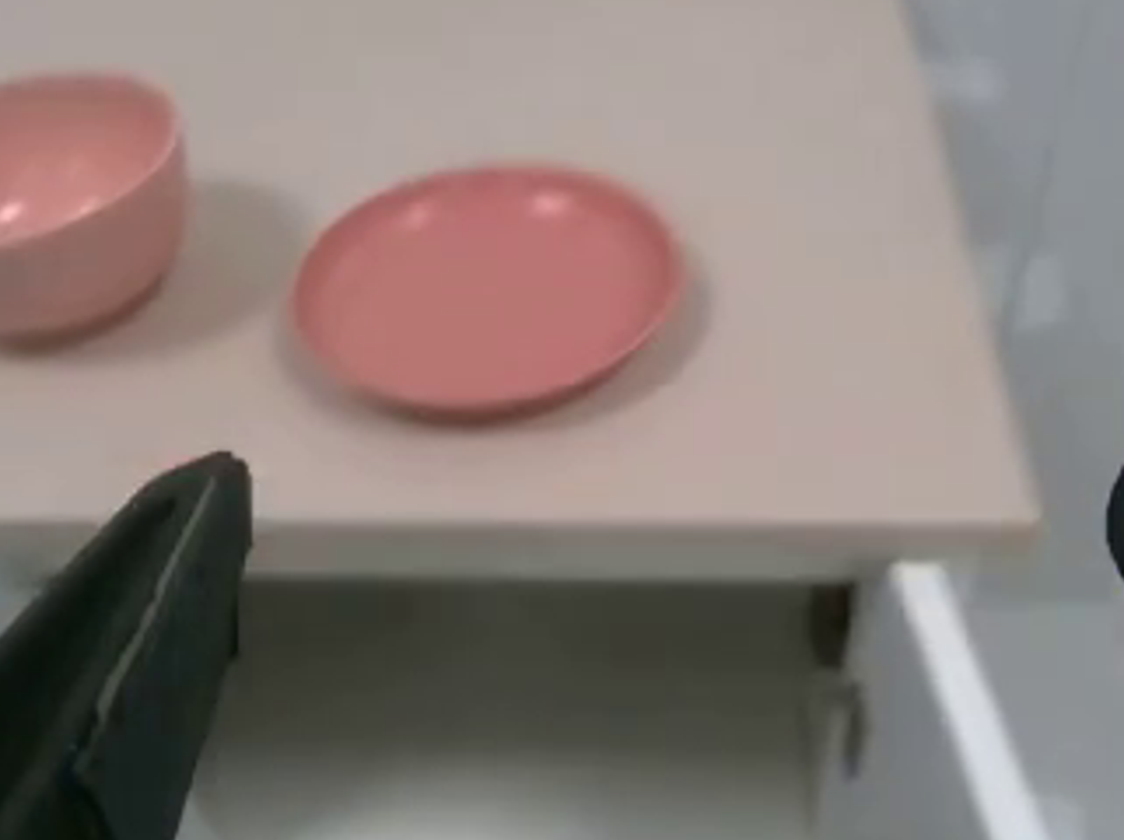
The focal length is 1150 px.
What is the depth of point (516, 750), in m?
0.780
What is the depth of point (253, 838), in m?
0.753
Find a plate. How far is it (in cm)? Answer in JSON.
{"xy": [488, 285], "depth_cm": 52.6}
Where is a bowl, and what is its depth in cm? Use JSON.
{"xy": [15, 197], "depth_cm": 54.5}
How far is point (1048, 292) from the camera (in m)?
1.043
